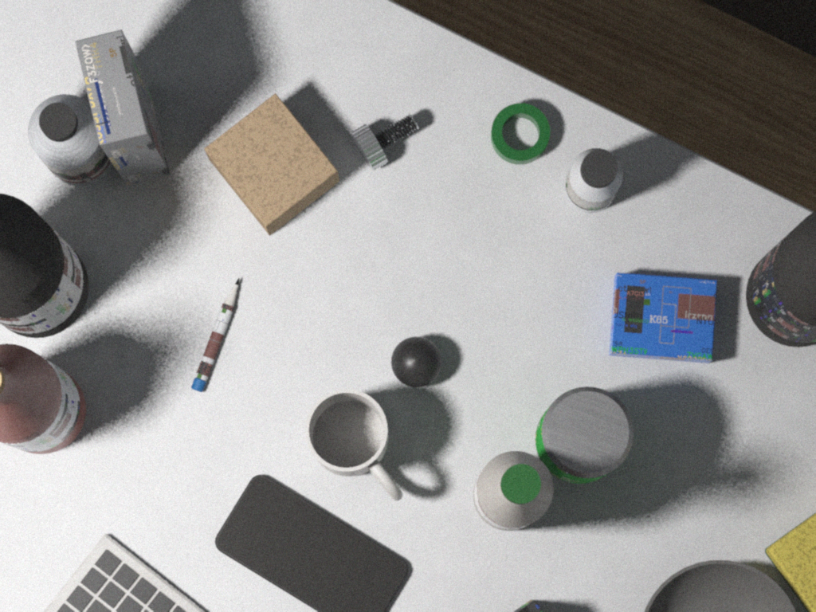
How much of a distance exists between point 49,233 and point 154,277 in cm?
23.2

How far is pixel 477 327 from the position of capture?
2102 millimetres

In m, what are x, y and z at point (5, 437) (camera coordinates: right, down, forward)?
(-0.310, 0.101, 1.899)

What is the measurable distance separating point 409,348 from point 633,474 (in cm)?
22.0

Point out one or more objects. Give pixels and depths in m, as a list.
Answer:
- phone (308,551): 2.072 m
- bolt (381,139): 2.097 m

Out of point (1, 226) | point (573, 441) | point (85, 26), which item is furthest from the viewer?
point (85, 26)

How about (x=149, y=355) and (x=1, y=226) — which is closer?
(x=1, y=226)

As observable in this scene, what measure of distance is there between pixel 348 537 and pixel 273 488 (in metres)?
0.08

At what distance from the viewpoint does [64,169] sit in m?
2.03

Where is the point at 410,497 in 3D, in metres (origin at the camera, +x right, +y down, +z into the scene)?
(0.002, 0.162, 2.086)

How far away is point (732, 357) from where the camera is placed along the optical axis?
210.0cm

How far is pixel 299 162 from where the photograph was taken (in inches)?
81.19

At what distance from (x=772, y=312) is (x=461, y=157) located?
0.31 metres

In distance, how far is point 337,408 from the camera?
6.858 feet

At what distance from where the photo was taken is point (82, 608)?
2058mm

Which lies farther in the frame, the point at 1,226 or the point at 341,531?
the point at 341,531

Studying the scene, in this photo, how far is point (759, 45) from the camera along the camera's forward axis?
3.02 meters

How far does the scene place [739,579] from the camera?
2.06 metres
